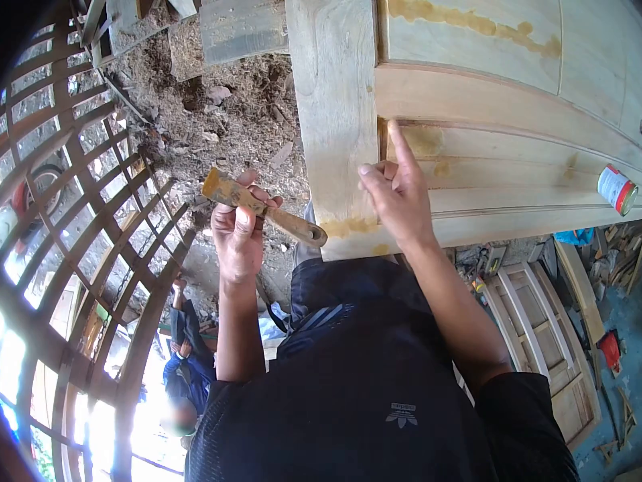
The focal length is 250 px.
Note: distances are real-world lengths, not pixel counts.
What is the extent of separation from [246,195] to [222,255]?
0.087 metres

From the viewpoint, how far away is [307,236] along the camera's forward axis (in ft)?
0.987

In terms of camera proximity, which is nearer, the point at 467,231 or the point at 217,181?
the point at 217,181

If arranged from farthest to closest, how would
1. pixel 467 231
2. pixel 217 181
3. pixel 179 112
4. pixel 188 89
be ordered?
pixel 179 112
pixel 188 89
pixel 467 231
pixel 217 181

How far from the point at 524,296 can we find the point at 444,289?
2168mm

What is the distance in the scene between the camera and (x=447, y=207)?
1.305 ft

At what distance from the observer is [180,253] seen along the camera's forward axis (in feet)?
3.645

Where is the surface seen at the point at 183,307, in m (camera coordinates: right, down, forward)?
(-1.067, 0.491, 1.639)

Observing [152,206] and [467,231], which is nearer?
[467,231]

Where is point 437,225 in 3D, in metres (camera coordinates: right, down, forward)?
(0.215, -0.030, 0.421)

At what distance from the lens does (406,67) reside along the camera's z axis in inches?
9.90

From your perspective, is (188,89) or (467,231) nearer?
(467,231)

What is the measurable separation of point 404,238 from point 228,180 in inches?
8.40

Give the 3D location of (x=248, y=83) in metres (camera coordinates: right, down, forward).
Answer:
(-0.251, -0.512, 0.667)

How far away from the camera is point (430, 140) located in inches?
12.52

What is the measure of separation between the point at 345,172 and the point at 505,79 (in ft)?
1.015

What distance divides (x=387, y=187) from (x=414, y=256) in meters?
0.093

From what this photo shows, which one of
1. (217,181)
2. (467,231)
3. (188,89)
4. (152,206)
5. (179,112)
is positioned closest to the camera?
(217,181)

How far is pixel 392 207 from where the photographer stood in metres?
0.267

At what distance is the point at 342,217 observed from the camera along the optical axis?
409 millimetres

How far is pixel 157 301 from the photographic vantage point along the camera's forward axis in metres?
0.955

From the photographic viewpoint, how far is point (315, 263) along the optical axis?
472mm

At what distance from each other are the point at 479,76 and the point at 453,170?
16.6 cm
